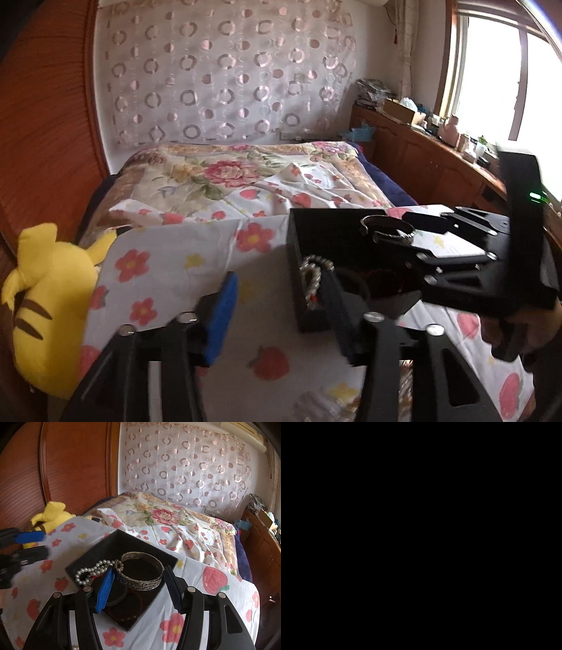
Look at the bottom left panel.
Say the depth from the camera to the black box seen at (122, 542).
Approximately 20.9 cm.

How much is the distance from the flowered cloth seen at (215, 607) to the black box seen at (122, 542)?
approx 18.5 cm

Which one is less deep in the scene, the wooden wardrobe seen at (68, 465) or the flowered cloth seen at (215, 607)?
It's the flowered cloth.

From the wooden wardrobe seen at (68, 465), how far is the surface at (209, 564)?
About 116.1 cm, straight-line.

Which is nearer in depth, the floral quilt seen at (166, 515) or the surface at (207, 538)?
The surface at (207, 538), by the look of it.

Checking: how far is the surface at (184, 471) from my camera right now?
Maybe 145.2 cm.

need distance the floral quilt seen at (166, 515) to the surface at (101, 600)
Looks like 97.2 cm.

